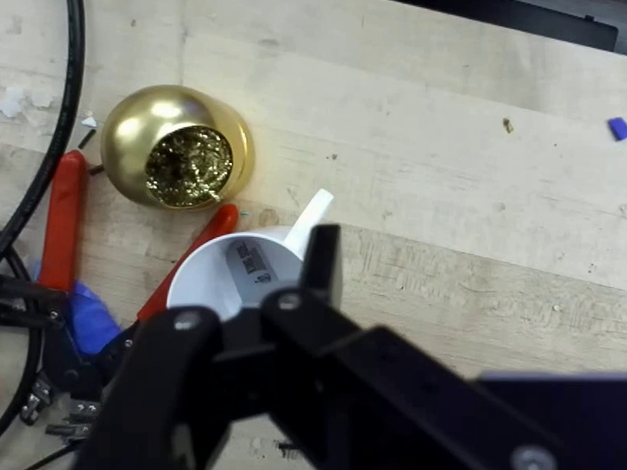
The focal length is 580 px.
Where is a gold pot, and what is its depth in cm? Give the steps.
Location: (175, 138)
Opposite edges: (177, 86), (177, 208)
Size in pixels = 208 − 86 = 122 px
Real size ≈ 6.2 cm
Depth = focal length × real size ÷ size in pixels = 580 × 6.2 ÷ 122 = 29.5 cm
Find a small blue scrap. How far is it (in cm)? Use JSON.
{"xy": [619, 128], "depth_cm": 34.1}
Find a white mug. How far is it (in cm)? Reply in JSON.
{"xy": [245, 264], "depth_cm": 29.0}
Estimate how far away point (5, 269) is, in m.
0.34
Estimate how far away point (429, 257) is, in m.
0.34
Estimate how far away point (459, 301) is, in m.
0.35
